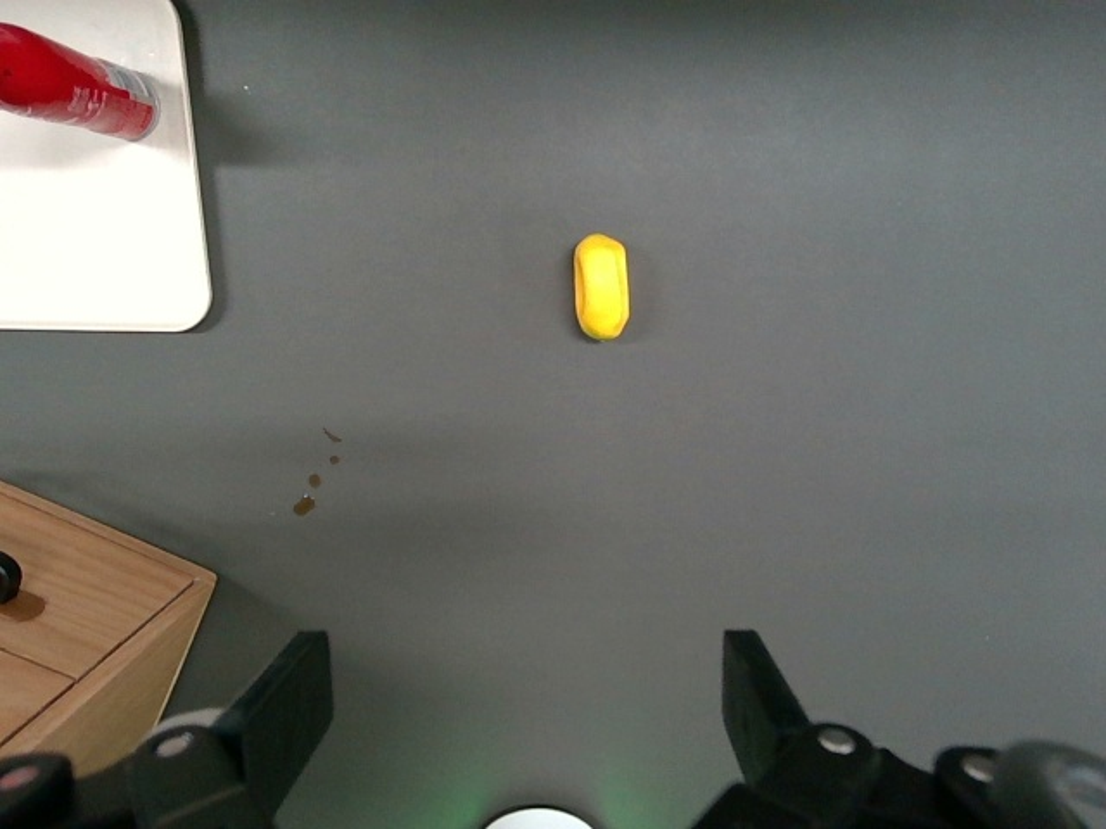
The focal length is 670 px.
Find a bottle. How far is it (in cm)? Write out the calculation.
Pixel: (71, 90)
Endpoints: (62, 122), (83, 54)
Size in pixels = √((83 − 62)² + (122 − 54)²) = 71 px
Physical size ≈ 4.8 cm
Distance = focal length × physical size ÷ size in pixels = 670 × 4.8 ÷ 71 = 45.3 cm
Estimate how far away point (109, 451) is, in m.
0.587
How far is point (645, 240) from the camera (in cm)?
54.4
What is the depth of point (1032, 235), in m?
0.546
